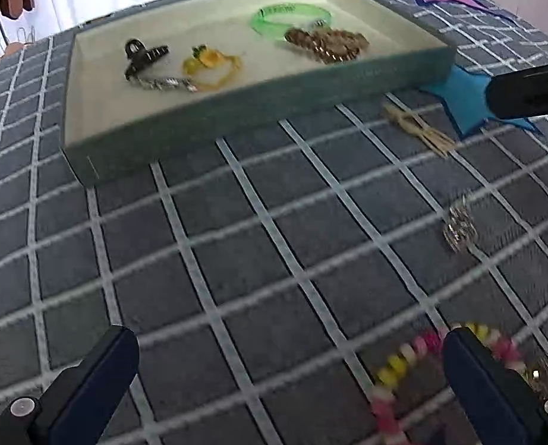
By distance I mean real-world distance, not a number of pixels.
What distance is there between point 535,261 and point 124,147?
0.236 metres

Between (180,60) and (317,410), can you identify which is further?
(180,60)

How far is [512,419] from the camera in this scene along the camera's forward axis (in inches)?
2.36

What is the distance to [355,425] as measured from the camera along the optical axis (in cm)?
12.2

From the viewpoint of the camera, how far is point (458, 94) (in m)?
0.253

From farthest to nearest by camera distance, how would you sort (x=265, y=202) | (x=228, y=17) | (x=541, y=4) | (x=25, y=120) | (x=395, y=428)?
(x=541, y=4)
(x=228, y=17)
(x=25, y=120)
(x=265, y=202)
(x=395, y=428)

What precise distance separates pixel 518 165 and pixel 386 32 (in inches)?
7.47

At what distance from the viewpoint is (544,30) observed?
1118 millimetres

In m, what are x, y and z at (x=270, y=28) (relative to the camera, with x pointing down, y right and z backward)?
(-0.173, -0.004, -0.296)

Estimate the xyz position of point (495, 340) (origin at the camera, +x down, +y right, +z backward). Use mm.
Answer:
(52, 96, -133)

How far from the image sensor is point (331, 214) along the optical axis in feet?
0.603

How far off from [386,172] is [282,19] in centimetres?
22.7

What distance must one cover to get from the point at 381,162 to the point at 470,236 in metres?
0.067

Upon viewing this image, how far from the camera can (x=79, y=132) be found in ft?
0.702

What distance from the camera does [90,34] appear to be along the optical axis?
298mm

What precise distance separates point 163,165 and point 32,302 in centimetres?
11.0

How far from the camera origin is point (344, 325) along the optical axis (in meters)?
0.148

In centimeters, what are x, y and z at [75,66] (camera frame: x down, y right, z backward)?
(-13.4, -17.3, -26.4)

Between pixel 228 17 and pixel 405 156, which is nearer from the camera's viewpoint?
pixel 405 156

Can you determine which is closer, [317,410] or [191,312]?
[317,410]

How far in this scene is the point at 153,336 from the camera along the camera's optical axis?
147 mm

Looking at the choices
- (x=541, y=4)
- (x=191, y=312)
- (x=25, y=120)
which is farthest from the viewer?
(x=541, y=4)

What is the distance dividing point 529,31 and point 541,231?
39.7 centimetres
